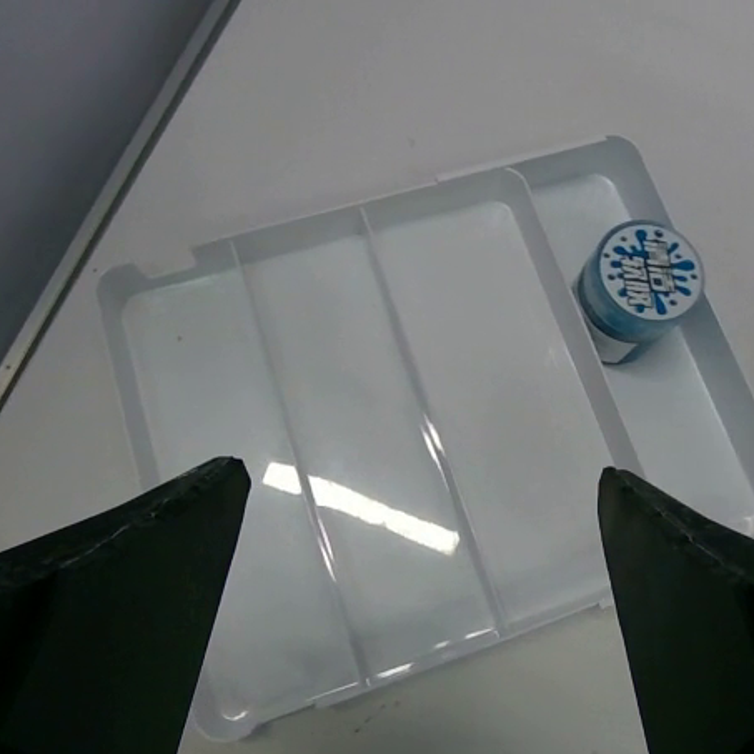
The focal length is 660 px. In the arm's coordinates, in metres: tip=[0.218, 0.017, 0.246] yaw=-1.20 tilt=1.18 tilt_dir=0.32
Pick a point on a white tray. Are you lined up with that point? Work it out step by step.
White tray: pixel (390, 357)
Going straight down, the gripper lands at: (384, 555)
Offset right in the picture ~ -0.001 m
Offset up in the picture ~ 0.119 m
Picture right, in the arm's axes = (cos(yaw), sin(yaw)) = (cos(-1.20), sin(-1.20)) = (0.362, -0.932)
Picture up, in the arm's axes = (-sin(yaw), cos(yaw)) = (0.932, 0.362)
Move = offset right * picture right + offset up * picture up = -0.001 * (0.362, -0.932) + 0.119 * (0.932, 0.362) = (0.111, 0.044) m
Target = tip + move = (0.218, 0.017) + (0.111, 0.044) = (0.329, 0.061) m
Length of the move = sqrt(0.111**2 + 0.044**2) = 0.119 m
Lined up (within 0.02 m)? 0.119 >= 0.02, so no
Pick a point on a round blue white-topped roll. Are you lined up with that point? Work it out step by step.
Round blue white-topped roll: pixel (641, 278)
Going straight down, the gripper lands at: (384, 555)
Offset right in the picture ~ 0.133 m
Offset up in the picture ~ 0.146 m
Picture right, in the arm's axes = (cos(yaw), sin(yaw)) = (cos(-1.20), sin(-1.20)) = (0.362, -0.932)
Picture up, in the arm's axes = (-sin(yaw), cos(yaw)) = (0.932, 0.362)
Move = offset right * picture right + offset up * picture up = 0.133 * (0.362, -0.932) + 0.146 * (0.932, 0.362) = (0.184, -0.071) m
Target = tip + move = (0.218, 0.017) + (0.184, -0.071) = (0.402, -0.054) m
Length of the move = sqrt(0.184**2 + (-0.071)**2) = 0.197 m
Lined up (within 0.02 m)? 0.197 >= 0.02, so no
